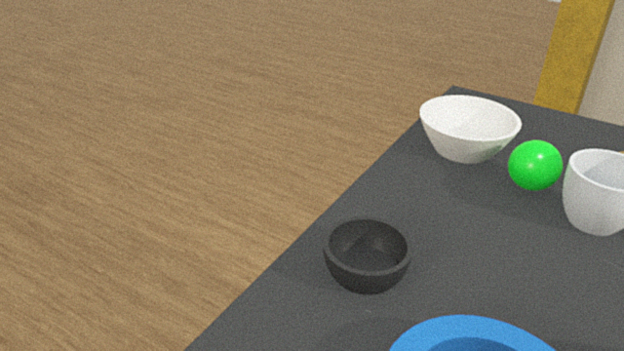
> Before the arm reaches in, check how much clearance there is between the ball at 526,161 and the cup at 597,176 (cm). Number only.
1.0
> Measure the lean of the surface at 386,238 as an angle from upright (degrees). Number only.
13
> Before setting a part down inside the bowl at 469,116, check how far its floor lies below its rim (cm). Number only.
2.8
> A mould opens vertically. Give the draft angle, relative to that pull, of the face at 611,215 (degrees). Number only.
9
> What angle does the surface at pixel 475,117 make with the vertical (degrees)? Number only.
29
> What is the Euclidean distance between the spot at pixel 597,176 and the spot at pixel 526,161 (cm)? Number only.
5.7
